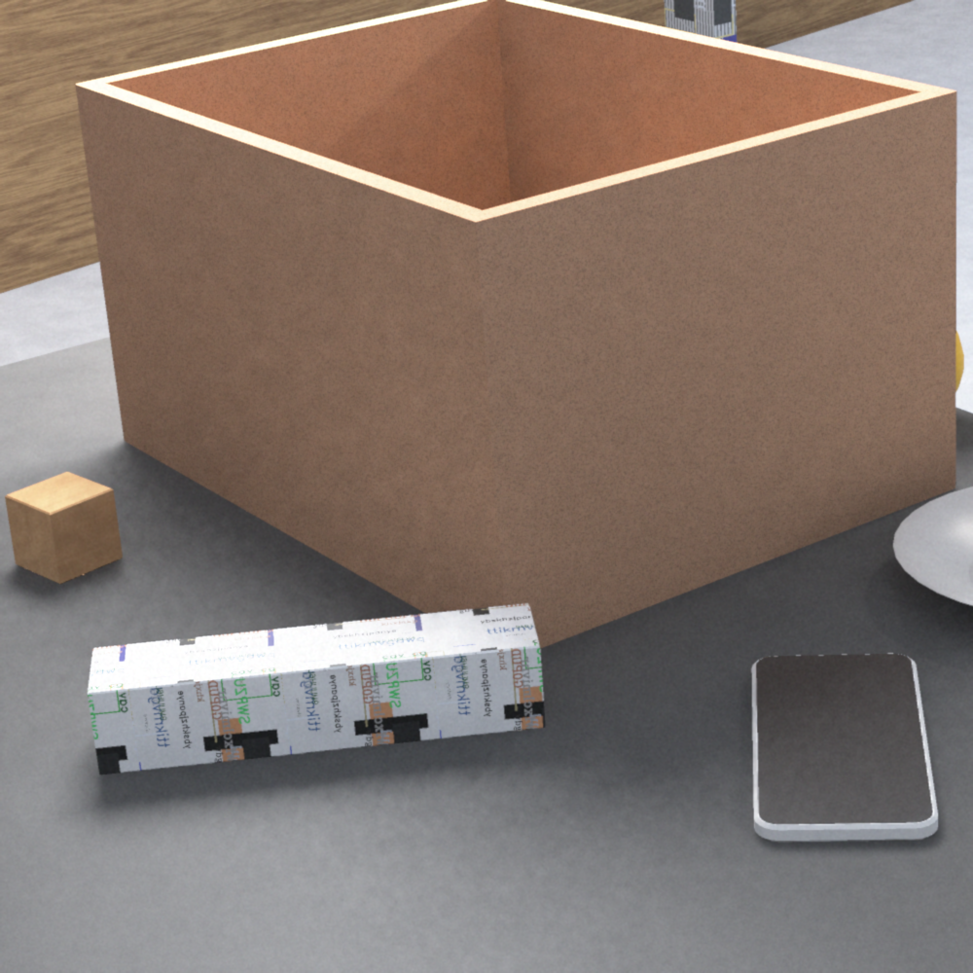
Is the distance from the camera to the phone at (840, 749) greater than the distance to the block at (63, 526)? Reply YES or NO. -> NO
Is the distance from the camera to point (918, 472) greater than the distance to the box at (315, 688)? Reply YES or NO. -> YES
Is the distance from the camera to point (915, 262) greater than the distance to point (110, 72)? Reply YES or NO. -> NO
